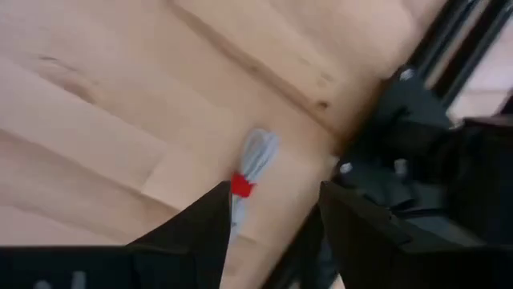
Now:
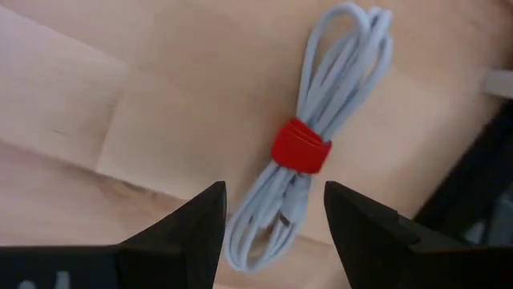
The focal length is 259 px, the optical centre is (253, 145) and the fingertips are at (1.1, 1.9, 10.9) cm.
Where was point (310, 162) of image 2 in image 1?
[245, 192]
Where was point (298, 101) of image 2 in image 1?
[240, 163]
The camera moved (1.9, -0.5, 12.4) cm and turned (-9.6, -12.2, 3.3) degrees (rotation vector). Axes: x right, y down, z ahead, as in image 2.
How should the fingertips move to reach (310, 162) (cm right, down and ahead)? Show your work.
In image 1: (245, 192)
Lens distortion: small
Without the rotation = (245, 192) rotated by (9.6, 12.2, -3.3) degrees = (302, 147)
Parallax in y = 147 - 162 = -15 px
Pixels from centre = 147 - 145 = 2 px
Depth = (focal length * move down - pixels from centre * move ahead) / parallax = (259 * (-0.5) - 2 * 12.4) / (-15) = (-129.5 - 24.8) / (-15) = -154.3 / (-15) = 10.3 cm
Right of the camera = (x - centre x) * depth / focal length = (310 - 253) * 10.3 / 259 = 2.3 cm
Down from the camera = (y - centre y) * depth / focal length = (162 - 145) * 10.3 / 259 = 0.7 cm
From the fingertips = (right, down, depth) - fingertips = (2.3, 0.7, 10.3) - (1.1, 1.9, 10.9) = (1.2, -1.2, -0.6) cm
Between the fingers? maybe
